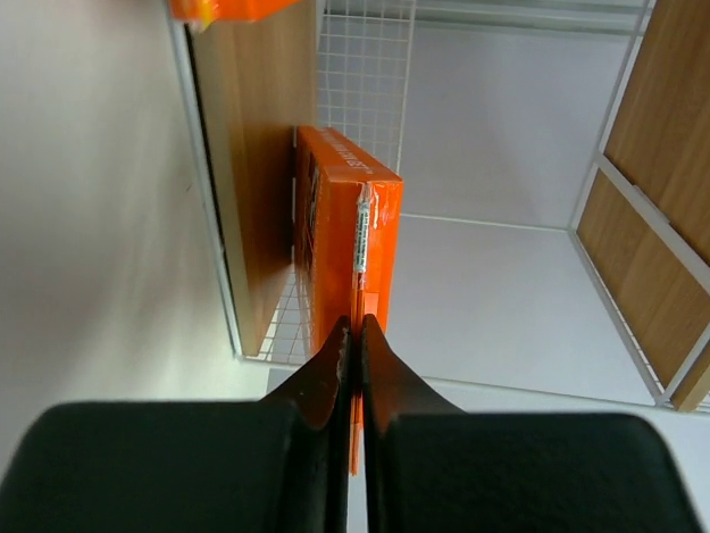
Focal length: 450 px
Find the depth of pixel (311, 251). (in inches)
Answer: 6.3 inches
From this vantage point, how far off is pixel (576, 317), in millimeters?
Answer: 405 millimeters
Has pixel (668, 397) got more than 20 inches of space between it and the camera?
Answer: no
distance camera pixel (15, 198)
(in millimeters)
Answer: 95 millimeters
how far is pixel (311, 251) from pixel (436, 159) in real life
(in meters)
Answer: 0.322 meters
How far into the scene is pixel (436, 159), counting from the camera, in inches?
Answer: 17.7 inches
